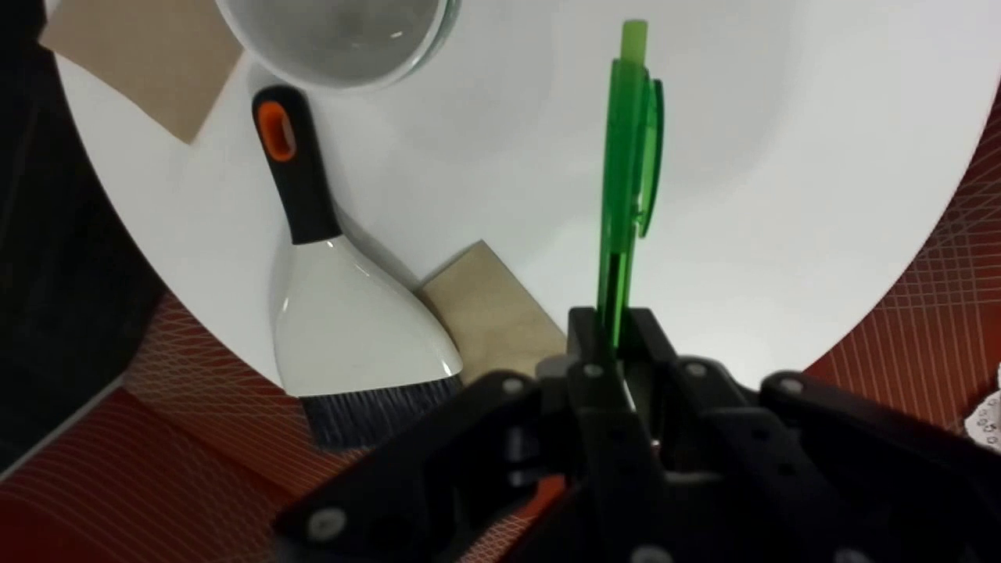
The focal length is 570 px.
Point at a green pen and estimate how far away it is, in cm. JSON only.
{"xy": [634, 130], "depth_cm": 14.3}
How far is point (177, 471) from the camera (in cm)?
93.0
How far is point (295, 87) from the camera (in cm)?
37.9
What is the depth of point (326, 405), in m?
0.454
